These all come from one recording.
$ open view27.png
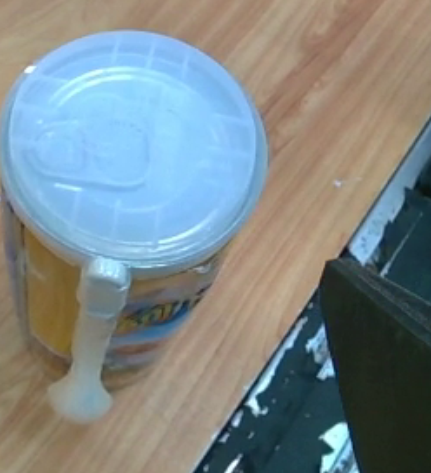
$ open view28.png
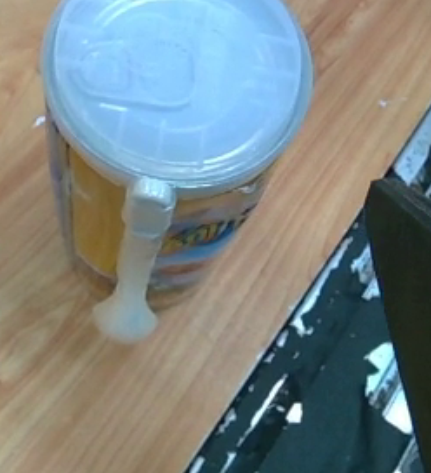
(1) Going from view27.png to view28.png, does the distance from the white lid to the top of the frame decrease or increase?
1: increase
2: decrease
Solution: 2
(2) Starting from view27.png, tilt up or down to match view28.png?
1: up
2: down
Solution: 2
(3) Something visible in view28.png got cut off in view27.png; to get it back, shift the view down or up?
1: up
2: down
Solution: 2
